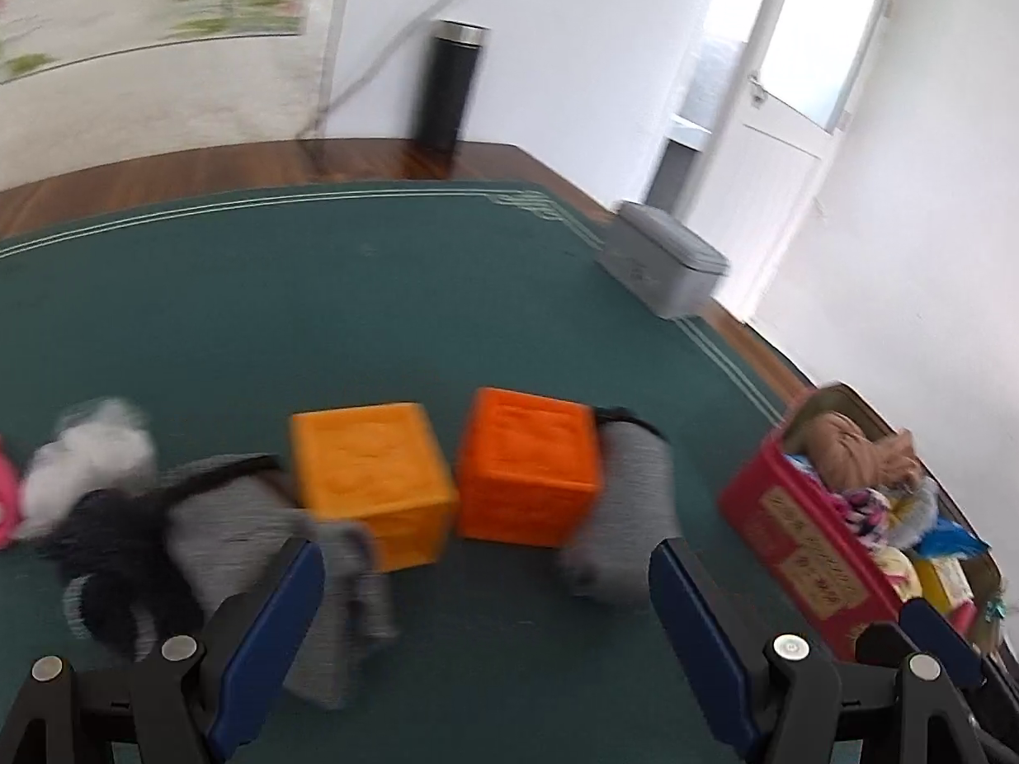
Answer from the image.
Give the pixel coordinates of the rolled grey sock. [622, 511]
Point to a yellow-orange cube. [370, 478]
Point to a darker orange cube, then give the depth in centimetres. [527, 466], 21.7 centimeters
